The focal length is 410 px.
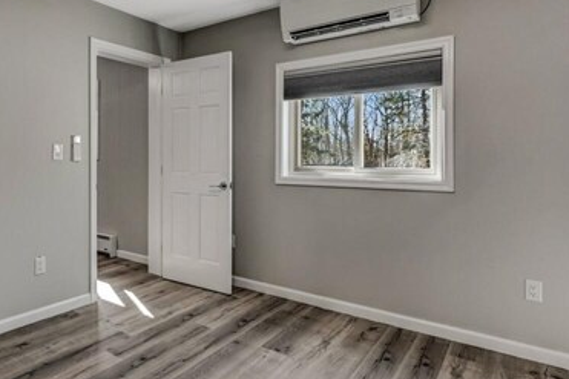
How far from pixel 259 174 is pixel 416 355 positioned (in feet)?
5.62

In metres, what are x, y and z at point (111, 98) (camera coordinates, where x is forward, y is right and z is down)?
(4.32, -1.99, -1.04)

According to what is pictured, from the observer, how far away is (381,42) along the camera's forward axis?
301 cm

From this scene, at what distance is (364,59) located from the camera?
10.1 ft

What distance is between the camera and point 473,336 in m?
2.92

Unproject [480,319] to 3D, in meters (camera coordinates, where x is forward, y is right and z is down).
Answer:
(2.90, 1.17, 0.79)

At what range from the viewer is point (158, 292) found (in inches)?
137

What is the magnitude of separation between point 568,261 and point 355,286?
1249 millimetres

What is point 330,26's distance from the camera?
9.84 ft

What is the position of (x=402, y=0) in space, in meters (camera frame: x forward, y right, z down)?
(2.72, 0.73, -1.22)

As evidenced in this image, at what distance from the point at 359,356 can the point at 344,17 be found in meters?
2.19

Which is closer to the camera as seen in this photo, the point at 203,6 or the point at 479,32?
the point at 479,32

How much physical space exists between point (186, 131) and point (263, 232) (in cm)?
114

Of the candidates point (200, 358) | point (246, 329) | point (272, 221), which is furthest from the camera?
point (272, 221)

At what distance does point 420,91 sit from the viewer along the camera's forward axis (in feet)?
10.0

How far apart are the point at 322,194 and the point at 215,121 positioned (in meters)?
1.08

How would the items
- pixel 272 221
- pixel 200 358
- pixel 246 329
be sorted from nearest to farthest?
pixel 200 358 < pixel 246 329 < pixel 272 221

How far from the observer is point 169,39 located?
3.74 meters

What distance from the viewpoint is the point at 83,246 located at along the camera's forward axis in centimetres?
305

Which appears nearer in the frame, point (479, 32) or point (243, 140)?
point (479, 32)

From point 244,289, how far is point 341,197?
1227 millimetres

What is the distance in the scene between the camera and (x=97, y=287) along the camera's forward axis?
11.0ft
